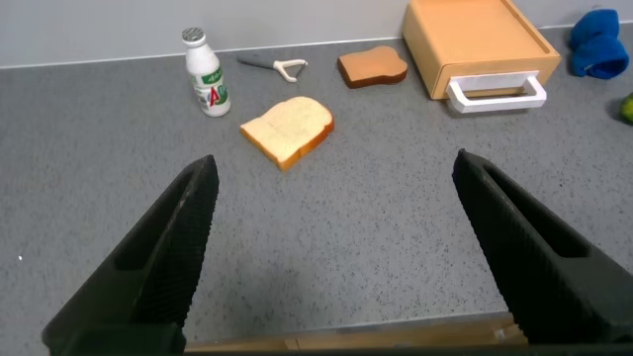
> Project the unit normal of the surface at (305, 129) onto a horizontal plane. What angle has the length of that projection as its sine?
1°
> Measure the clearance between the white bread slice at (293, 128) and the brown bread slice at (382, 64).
76 millimeters
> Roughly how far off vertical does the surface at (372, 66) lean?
90°
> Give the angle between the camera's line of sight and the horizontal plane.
54°
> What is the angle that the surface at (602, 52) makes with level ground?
31°
